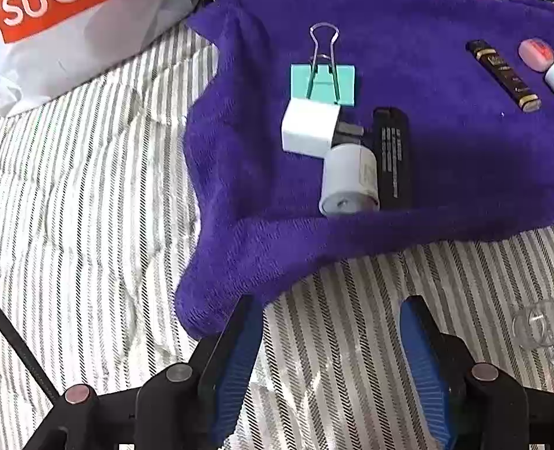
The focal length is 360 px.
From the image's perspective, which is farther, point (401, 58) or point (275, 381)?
point (401, 58)

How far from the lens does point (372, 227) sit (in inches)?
6.10

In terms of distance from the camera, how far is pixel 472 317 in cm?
16.7

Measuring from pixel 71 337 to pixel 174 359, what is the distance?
0.227 ft

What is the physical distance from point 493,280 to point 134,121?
0.851 ft

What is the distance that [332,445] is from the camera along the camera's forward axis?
5.85 inches

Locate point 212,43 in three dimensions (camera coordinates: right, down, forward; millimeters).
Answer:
(-58, -149, 267)

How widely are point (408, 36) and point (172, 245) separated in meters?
0.238

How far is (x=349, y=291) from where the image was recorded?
18.0 cm

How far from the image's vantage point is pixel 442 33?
0.248m

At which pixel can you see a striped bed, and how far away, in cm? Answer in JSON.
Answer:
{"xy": [93, 217], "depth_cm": 20.9}

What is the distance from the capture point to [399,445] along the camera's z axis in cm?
14.5

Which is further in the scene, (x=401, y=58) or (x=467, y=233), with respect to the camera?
(x=401, y=58)

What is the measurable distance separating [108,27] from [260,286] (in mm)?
217

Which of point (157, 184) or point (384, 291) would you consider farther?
point (157, 184)

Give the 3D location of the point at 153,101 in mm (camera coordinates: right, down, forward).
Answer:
(-95, -90, 245)

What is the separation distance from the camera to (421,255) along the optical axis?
183 millimetres

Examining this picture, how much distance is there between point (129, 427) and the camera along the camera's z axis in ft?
0.231
